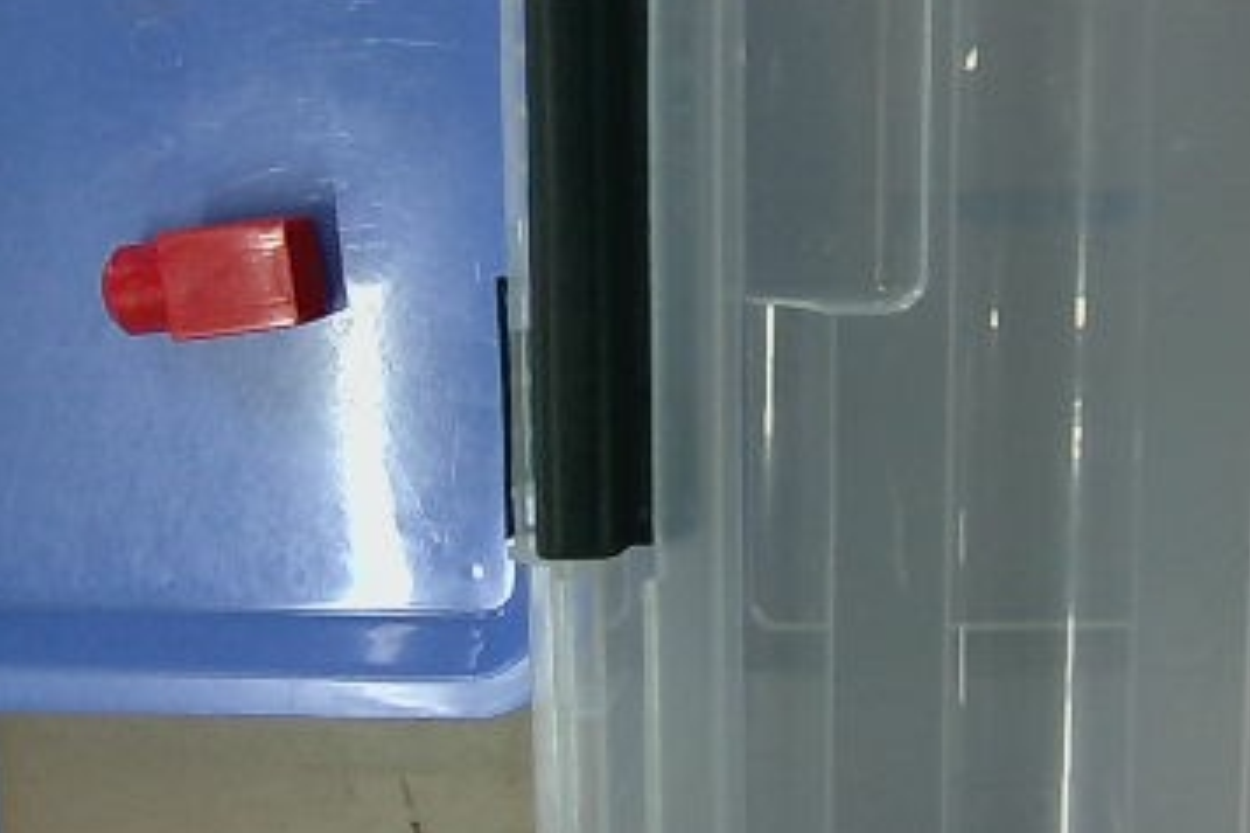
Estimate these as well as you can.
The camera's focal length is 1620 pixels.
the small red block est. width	1.2in.
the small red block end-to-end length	2.5in.
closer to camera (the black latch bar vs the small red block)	The black latch bar.
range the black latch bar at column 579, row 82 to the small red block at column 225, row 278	7.5in.
